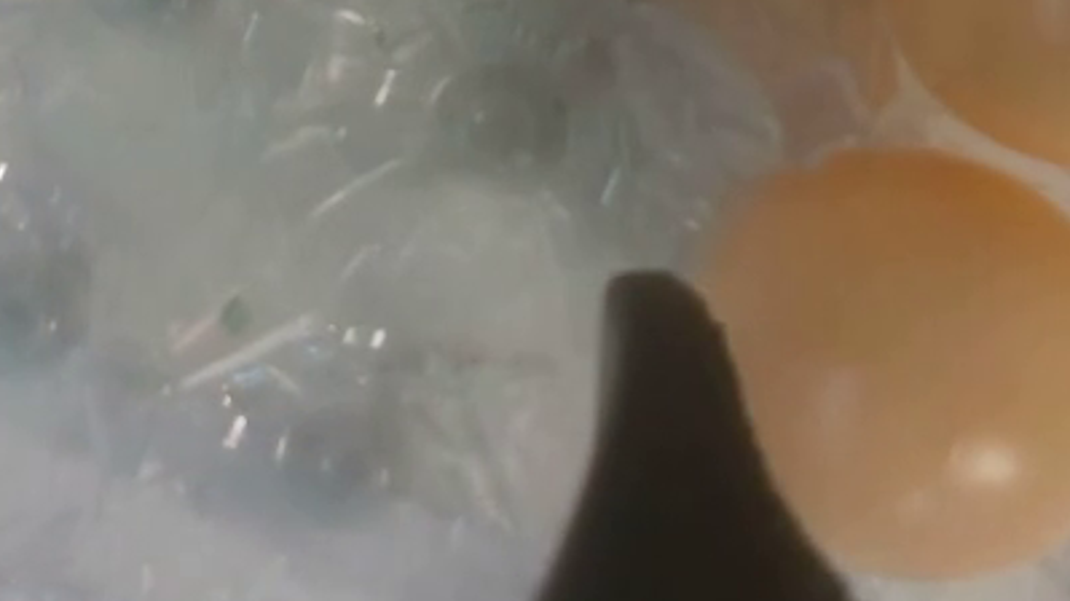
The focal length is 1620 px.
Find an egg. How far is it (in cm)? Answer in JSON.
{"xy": [934, 344], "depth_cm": 14.7}
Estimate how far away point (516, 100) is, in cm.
20.0
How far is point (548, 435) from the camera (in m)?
0.209
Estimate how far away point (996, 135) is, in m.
0.155
